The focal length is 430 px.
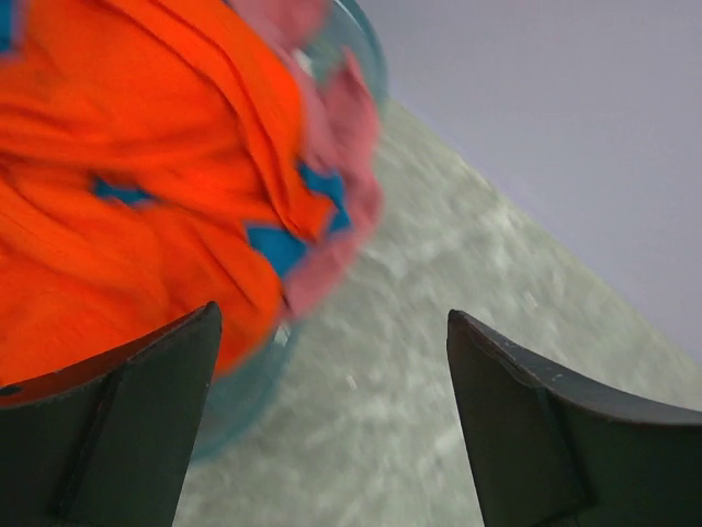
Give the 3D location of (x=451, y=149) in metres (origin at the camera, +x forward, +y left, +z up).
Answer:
(0.477, -0.113, 0.129)

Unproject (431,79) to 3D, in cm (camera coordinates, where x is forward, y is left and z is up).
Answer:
(41.3, -7.9, 18.0)

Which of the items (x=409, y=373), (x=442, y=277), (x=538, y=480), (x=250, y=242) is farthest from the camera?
(x=442, y=277)

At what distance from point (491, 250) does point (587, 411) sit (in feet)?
1.47

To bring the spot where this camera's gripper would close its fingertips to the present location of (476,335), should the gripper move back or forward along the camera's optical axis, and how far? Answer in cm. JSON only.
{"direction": "back", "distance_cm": 3.3}

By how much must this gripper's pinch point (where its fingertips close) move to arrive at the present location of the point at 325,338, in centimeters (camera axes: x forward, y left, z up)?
(23.8, 1.6, -4.7)

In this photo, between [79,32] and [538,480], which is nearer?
[538,480]

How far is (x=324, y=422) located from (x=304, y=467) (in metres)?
0.04

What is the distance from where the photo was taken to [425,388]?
43.4 cm

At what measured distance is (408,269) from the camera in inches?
17.18

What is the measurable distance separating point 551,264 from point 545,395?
512 millimetres

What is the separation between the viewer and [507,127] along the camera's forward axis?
42.5cm

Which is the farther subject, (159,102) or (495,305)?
(495,305)

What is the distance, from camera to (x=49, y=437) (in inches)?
2.61

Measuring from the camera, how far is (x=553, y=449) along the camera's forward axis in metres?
0.07

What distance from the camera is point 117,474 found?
0.09m

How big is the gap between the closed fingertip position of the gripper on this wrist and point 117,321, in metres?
0.12

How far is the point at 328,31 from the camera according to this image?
1.110 feet

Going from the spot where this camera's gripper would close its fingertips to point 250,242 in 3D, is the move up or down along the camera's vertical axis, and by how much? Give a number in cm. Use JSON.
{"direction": "up", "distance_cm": 3.2}

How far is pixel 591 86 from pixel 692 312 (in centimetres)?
40.2

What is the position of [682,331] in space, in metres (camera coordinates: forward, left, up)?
(0.620, -0.487, -0.094)

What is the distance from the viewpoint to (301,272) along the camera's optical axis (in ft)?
0.90

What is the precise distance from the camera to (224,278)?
238mm

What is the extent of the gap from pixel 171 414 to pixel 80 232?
134 millimetres

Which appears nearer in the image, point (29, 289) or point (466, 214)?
point (29, 289)

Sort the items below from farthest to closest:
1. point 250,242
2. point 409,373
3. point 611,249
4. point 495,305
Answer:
point 611,249, point 495,305, point 409,373, point 250,242

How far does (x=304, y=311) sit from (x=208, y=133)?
0.12 m
